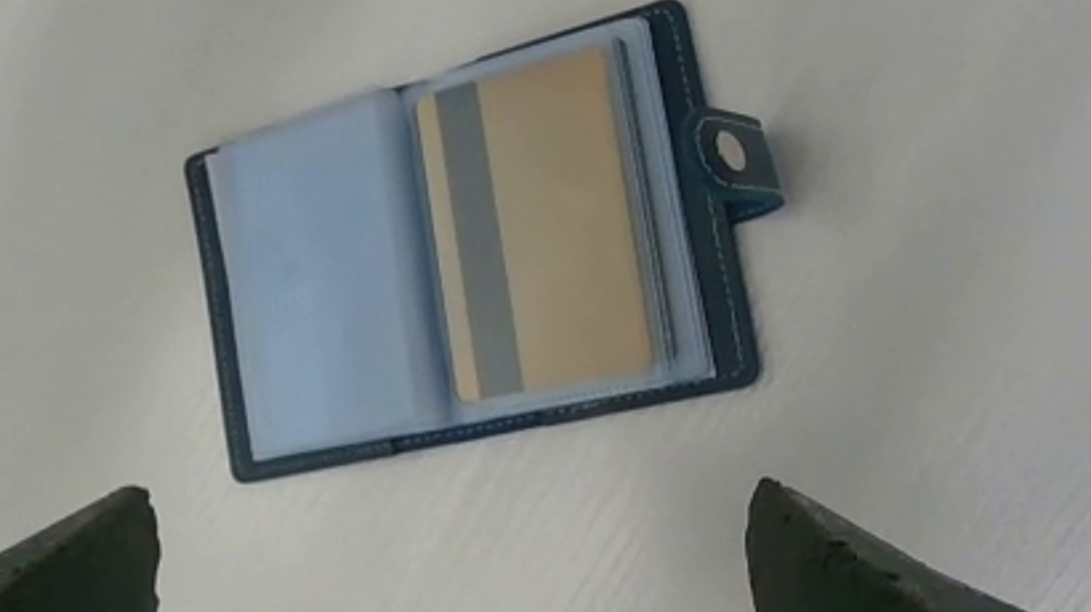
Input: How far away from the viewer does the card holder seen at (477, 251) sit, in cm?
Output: 28 cm
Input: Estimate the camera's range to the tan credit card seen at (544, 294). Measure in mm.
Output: 274 mm
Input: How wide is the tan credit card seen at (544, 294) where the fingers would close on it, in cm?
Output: 5 cm
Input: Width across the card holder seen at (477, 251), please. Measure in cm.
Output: 10 cm
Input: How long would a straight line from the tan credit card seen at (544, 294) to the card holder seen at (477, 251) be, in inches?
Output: 1 in
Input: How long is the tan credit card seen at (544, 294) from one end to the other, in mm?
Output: 86 mm
